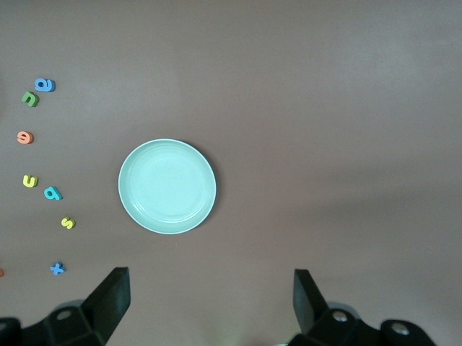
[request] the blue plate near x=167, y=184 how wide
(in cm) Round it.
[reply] 20 cm.
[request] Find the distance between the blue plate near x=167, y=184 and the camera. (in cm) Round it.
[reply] 58 cm.
